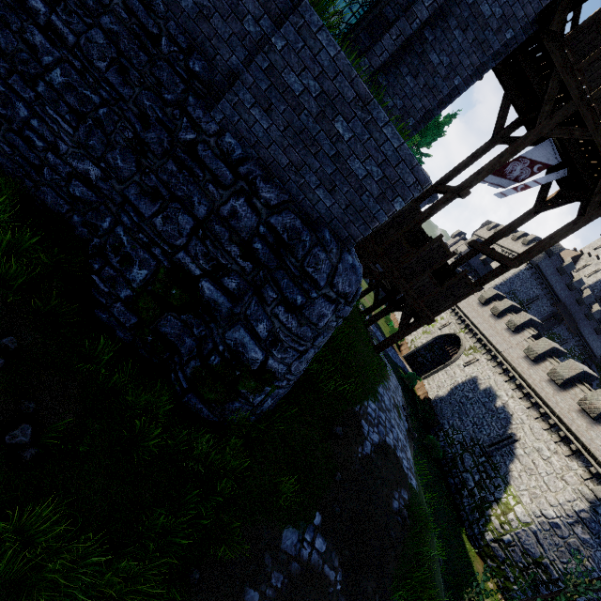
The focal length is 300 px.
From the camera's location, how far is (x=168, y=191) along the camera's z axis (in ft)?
18.4

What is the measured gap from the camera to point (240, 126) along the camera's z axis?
17.4ft

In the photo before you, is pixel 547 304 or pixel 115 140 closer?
pixel 115 140

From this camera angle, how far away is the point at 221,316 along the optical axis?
20.0ft

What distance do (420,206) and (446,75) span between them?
48.7 m

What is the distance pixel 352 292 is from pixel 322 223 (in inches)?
58.2

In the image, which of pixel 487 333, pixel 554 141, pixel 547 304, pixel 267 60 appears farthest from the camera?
pixel 547 304

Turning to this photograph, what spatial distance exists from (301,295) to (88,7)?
5798mm

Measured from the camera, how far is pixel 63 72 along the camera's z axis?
5.05 metres

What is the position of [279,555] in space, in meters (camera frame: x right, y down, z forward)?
(-0.40, 4.86, 5.72)

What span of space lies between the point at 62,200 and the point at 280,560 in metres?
7.88

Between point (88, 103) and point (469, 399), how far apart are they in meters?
29.6

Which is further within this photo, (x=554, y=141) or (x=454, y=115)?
(x=454, y=115)

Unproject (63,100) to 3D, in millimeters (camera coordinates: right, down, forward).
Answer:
(-4103, -3453, 5199)

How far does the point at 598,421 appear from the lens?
17.8 meters

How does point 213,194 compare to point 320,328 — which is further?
point 320,328

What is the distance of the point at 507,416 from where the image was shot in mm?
22188

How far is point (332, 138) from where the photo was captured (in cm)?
523

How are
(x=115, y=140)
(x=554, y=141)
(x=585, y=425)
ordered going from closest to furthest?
(x=115, y=140)
(x=554, y=141)
(x=585, y=425)

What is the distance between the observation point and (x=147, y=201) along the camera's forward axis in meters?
5.63

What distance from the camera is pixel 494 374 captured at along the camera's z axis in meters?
25.7

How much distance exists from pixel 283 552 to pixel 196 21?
9.53 m

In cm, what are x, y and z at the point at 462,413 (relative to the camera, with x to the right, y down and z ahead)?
(1343, 938, 2492)
